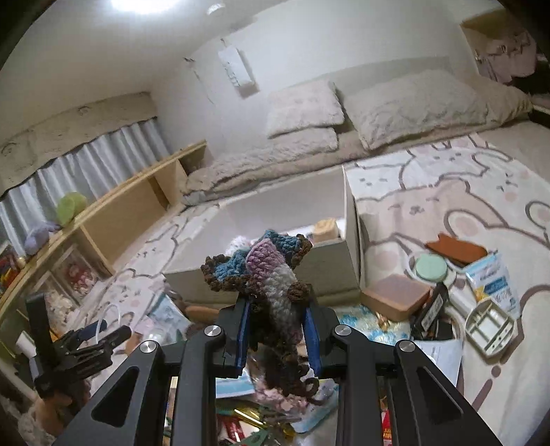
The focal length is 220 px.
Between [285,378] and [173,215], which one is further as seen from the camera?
[173,215]

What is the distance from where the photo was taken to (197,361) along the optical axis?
5.8 cm

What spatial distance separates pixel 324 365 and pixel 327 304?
0.628ft

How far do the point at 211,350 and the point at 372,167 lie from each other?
0.711 meters

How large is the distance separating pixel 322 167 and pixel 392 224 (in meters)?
0.516

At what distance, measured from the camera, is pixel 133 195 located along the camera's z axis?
1.083 metres

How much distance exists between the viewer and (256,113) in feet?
4.013

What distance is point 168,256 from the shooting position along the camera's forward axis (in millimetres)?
686

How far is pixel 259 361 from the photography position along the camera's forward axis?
0.342ft

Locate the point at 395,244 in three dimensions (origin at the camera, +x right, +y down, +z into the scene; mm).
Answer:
(205, 35, 326)

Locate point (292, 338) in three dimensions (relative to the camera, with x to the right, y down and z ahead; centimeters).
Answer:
(0.9, 5.7, 9.5)

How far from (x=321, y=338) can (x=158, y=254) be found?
0.813 meters

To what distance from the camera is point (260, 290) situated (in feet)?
0.326

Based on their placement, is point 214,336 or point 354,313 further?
point 354,313

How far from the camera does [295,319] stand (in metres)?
0.097

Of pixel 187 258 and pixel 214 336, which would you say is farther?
pixel 187 258

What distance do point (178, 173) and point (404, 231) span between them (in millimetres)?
1193

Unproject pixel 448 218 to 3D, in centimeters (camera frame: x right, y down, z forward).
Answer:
(32.8, -1.5, 31.2)

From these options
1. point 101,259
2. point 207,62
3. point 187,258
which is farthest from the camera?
point 207,62

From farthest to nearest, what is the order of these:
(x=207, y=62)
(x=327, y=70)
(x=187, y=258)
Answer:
1. (x=207, y=62)
2. (x=327, y=70)
3. (x=187, y=258)

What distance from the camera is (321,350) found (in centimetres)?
6.8

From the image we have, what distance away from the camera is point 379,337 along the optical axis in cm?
16.9

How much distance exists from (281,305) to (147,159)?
151.7 cm
